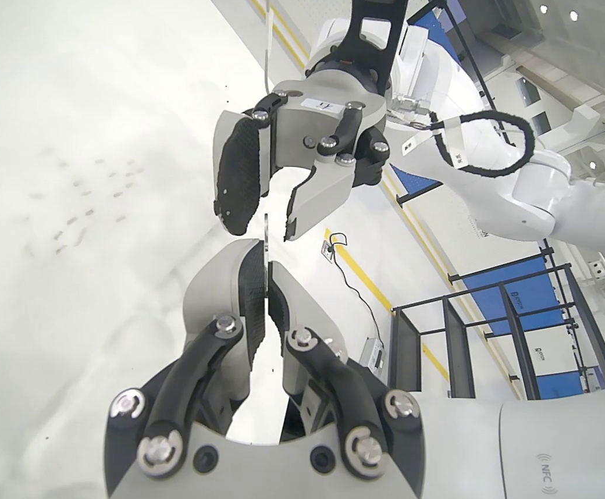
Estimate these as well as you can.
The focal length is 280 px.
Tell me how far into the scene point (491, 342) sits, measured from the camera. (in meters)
4.492m.

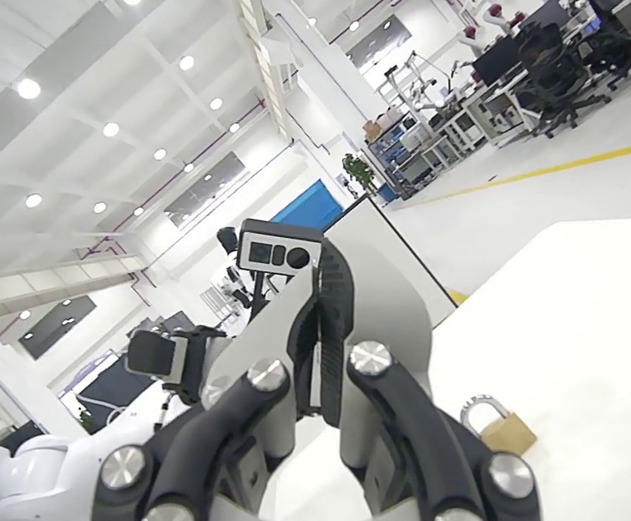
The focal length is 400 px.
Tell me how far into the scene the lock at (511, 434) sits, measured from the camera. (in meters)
0.327m.

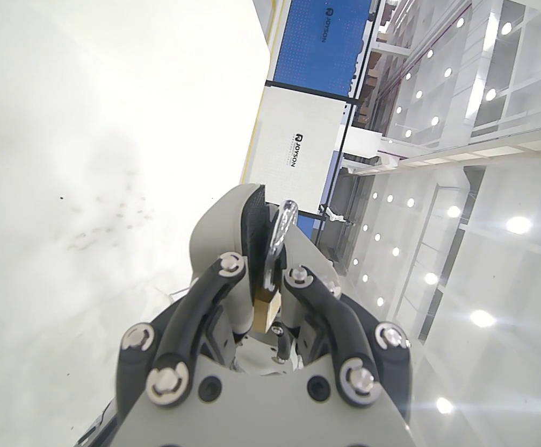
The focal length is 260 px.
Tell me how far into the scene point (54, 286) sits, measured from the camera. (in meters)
0.186m.

